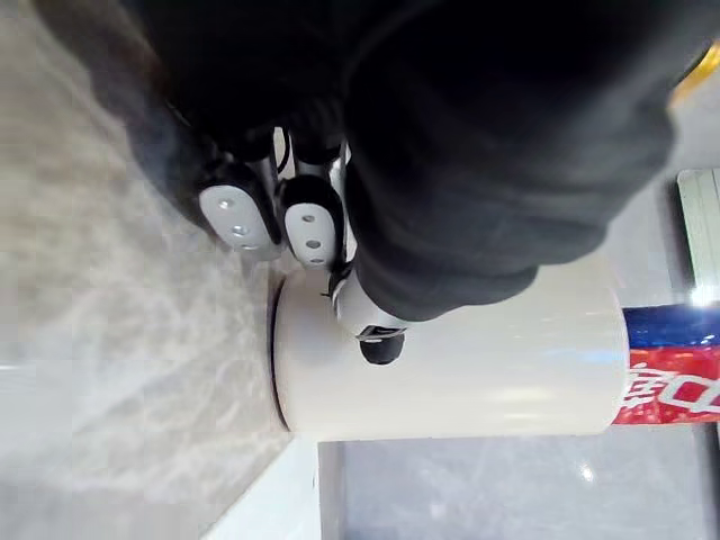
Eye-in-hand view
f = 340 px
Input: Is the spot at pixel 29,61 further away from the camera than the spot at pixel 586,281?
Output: No.
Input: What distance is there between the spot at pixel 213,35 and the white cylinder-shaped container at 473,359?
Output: 142 mm.
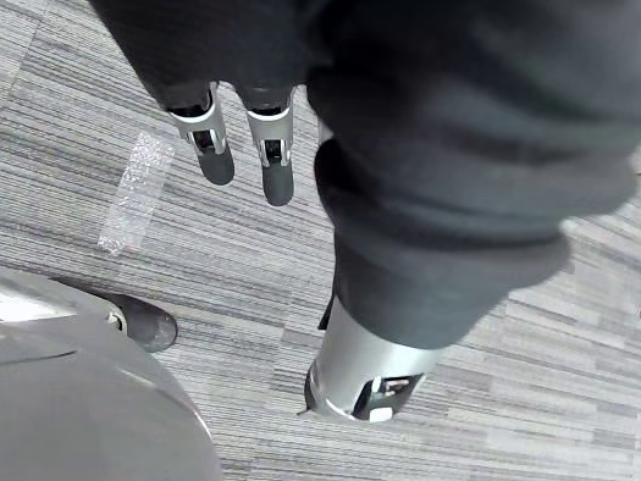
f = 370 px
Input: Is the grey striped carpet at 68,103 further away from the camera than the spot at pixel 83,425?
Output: Yes.
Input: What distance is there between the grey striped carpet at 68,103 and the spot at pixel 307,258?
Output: 384 mm.
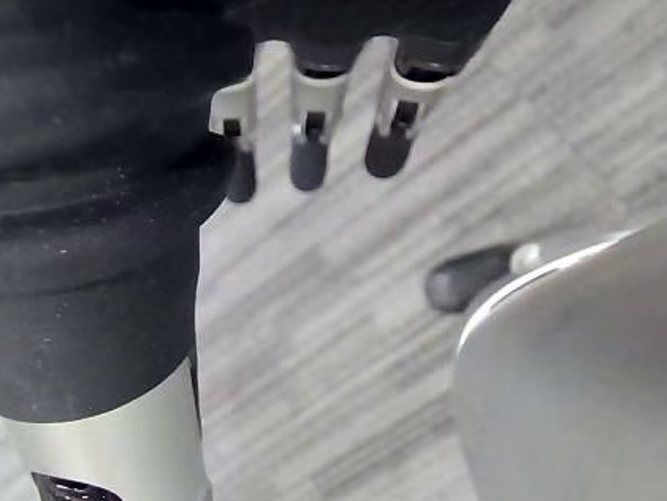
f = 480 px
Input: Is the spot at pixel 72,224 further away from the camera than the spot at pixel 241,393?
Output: No.
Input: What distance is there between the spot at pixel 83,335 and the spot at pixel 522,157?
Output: 514 mm.
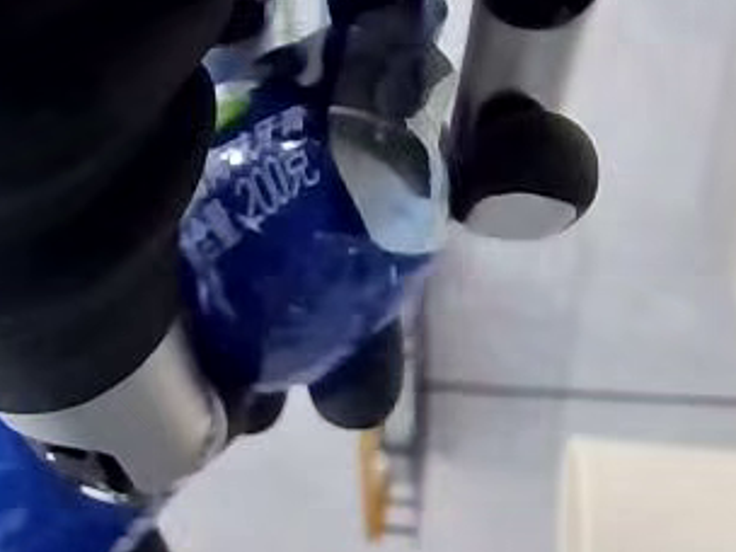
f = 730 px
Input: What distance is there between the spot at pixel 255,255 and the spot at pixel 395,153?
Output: 25 mm.
